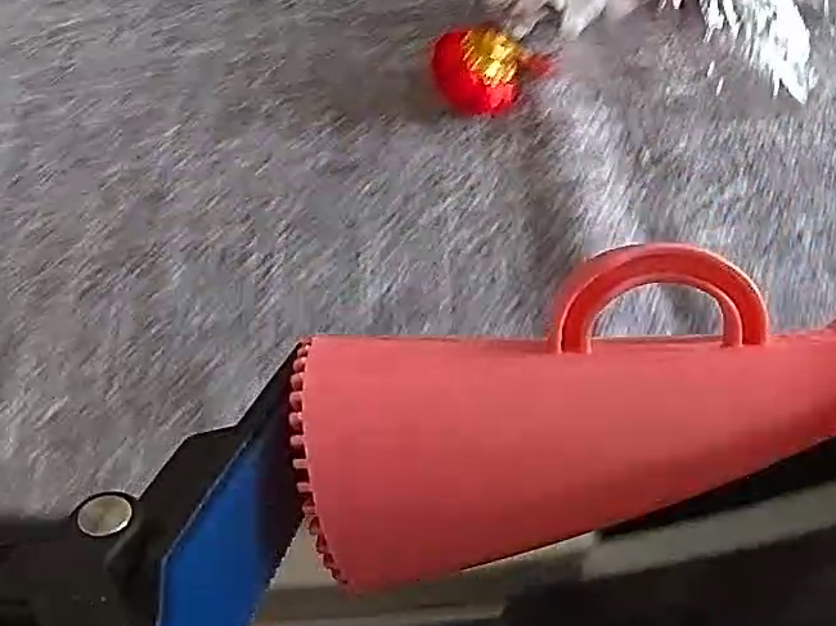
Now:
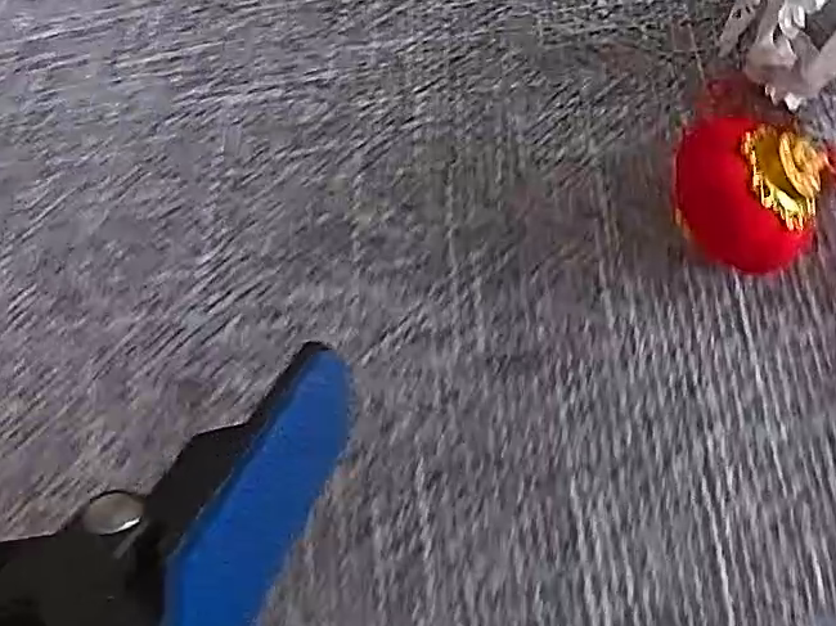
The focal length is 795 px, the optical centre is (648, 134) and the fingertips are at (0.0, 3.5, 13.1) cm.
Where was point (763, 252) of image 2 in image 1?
[473, 100]
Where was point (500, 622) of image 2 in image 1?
[312, 301]
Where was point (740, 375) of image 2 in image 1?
[466, 172]
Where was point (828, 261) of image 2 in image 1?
[528, 113]
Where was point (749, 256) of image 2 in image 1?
[464, 103]
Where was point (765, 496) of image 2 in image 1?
[474, 234]
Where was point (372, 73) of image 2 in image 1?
[277, 33]
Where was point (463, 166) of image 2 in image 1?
[326, 77]
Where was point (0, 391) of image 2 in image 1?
[31, 216]
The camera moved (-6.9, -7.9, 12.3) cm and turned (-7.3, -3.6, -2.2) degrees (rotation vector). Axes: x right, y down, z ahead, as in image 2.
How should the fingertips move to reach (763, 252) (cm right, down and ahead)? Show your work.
Same point in image 1: (473, 100)
Lens distortion: small
Without the rotation = (473, 100) rotated by (7.3, 3.6, 2.2) degrees = (526, -7)
Parallax in y = -7 - 252 = -259 px
Pixels from centre = -7 - 134 = -141 px
Depth = (focal length · move down - pixels from centre · move ahead) / parallax = (795 · (-7.9) - (-141) · 12.3) / (-259) = (-6280.5 - (-1734.3)) / (-259) = -4546.2 / (-259) = 17.6 cm
Right of the camera = (x - centre x) · depth / focal length = (763 - 648) · 17.6 / 795 = 2.5 cm
Down from the camera = (y - centre y) · depth / focal length = (252 - 134) · 17.6 / 795 = 2.6 cm
Offset = (right, down, depth) - fingertips = (2.5, 2.6, 17.6) - (0.0, 3.5, 13.1) = (2.5, -0.9, 4.5) cm
Is that point where the fingertips would close? no
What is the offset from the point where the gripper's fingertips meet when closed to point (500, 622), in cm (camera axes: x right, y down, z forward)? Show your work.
Same point in image 1: (312, 301)
Lens distortion: too large to triangulate
Depth ≈ 13.6 cm
Right of the camera ≈ -3.0 cm
Down from the camera ≈ 9.9 cm
Offset = (right, down, depth) - fingertips = (-3.0, 9.9, 13.6) - (0.0, 3.5, 13.1) = (-3.0, 6.4, 0.5) cm
Is that point where the fingertips would close? no
